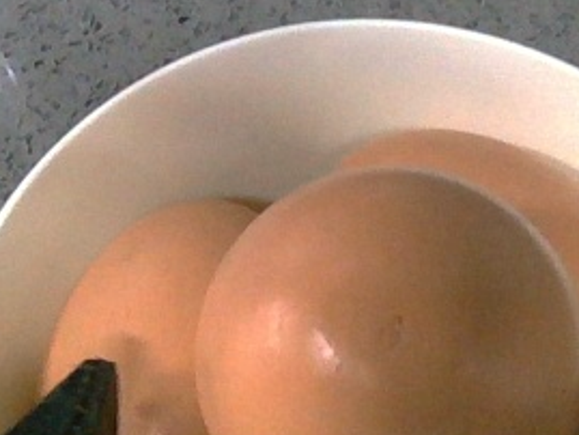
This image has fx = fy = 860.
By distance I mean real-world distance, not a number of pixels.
The point at <457, 35> lies at a distance from the point at <502, 156> of about 0.8 in.
Measured from the camera, the closer of the point at <196, 431> and the point at <457, 35> is the point at <196, 431>.
The point at <184, 341> has a depth from the camera of 4.5 in.
The distance between the camera and the point at <194, 158> comes out to 5.2 in.
